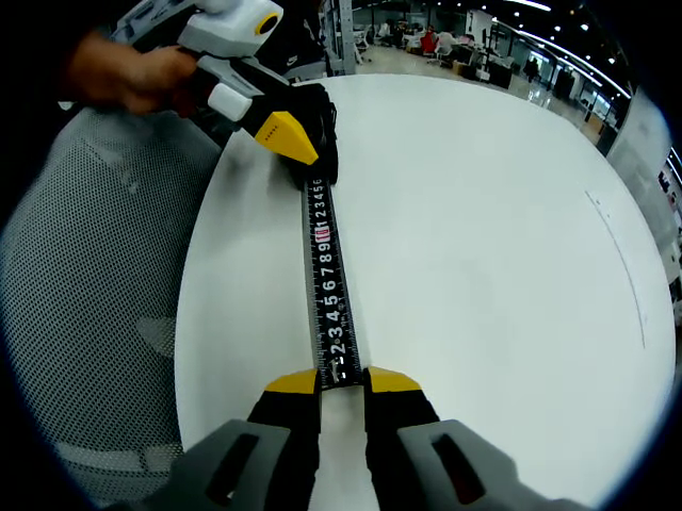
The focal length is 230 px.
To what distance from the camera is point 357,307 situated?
5.70 inches

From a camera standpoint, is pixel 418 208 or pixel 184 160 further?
pixel 184 160

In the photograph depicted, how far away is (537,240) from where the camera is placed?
6.28 inches

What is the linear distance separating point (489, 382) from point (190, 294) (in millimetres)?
238

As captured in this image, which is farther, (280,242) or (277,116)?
(280,242)

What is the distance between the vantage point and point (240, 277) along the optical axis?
161mm

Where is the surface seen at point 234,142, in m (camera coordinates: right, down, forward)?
(-0.162, -0.181, 0.270)

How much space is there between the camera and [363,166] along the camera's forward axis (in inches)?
8.32

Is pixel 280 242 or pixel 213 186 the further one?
pixel 213 186

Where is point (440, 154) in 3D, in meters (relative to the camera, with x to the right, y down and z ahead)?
(0.110, -0.124, 0.218)

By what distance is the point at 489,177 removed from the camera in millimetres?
201

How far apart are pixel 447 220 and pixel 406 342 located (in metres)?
0.106

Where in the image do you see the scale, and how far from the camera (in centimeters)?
(325,277), 13.6 centimeters

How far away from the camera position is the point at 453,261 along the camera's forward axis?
0.510 ft

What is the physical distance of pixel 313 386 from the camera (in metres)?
0.087

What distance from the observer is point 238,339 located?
138mm

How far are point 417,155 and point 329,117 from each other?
0.109 metres

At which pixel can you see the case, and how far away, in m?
(322, 128), 0.154 m

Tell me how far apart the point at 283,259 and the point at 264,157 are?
0.498 ft
